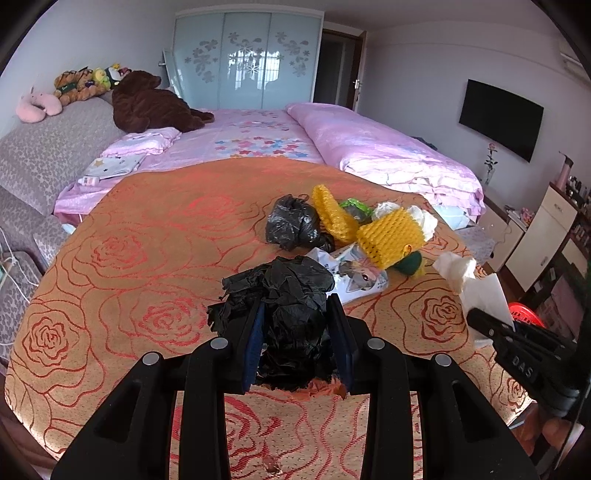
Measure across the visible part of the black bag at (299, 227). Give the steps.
True size ≈ 4.7 cm
Edges: (299, 246), (301, 198)
Size in pixels = sqrt((301 - 299)^2 + (246 - 198)^2) = 48 px
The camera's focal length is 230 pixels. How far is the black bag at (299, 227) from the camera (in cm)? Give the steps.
Distance from the camera = focal length * true size / size in pixels = 230 * 4.7 / 48 = 22.5 cm
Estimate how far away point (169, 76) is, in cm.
212.9
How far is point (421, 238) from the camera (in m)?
0.213
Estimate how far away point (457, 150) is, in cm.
177.8
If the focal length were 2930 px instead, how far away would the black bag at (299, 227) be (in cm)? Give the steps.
Distance from the camera = focal length * true size / size in pixels = 2930 * 4.7 / 48 = 286.9 cm
